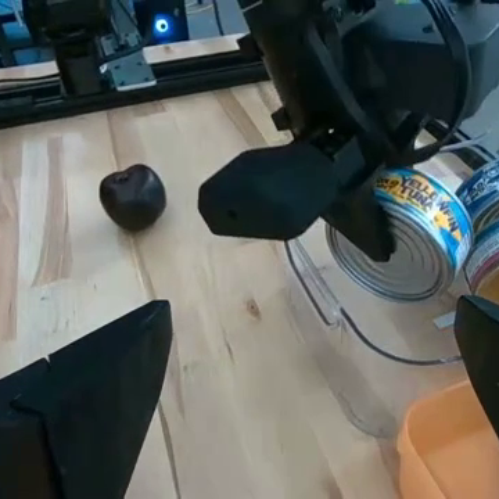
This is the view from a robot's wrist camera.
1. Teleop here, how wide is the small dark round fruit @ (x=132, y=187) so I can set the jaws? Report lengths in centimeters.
Roughly 5.1 cm.
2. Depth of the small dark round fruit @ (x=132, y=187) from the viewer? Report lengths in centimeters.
Roughly 38.2 cm.
